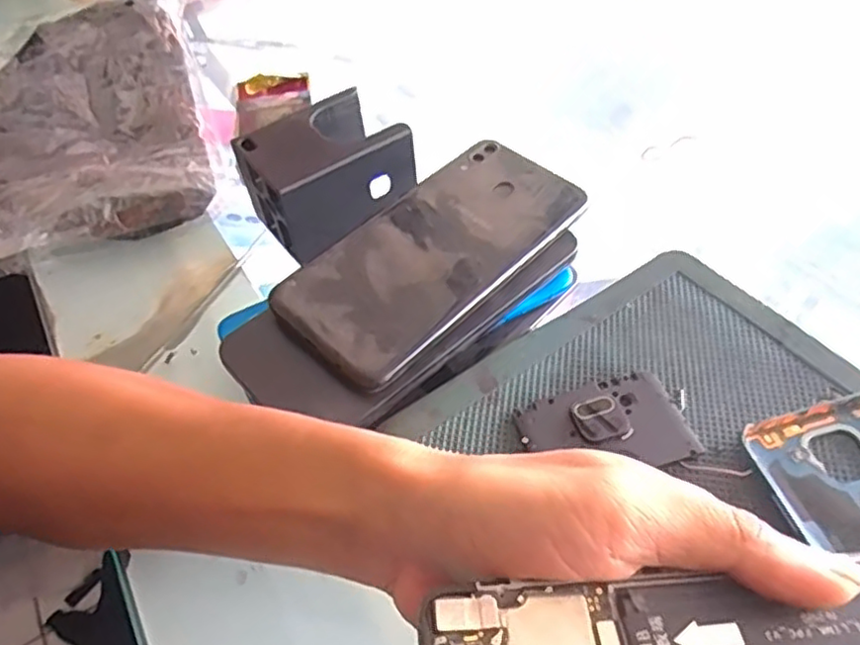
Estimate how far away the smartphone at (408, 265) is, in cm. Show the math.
Edge pixels: (313, 352), (533, 161)
Actual size across the line of sight ~ 13.6 cm
Size in pixels = sqrt((533 - 313)**2 + (352 - 161)**2) = 291 px
Focal length ~ 650 px
Depth = focal length * actual size / size in pixels = 650 * 13.6 / 291 = 30.4 cm
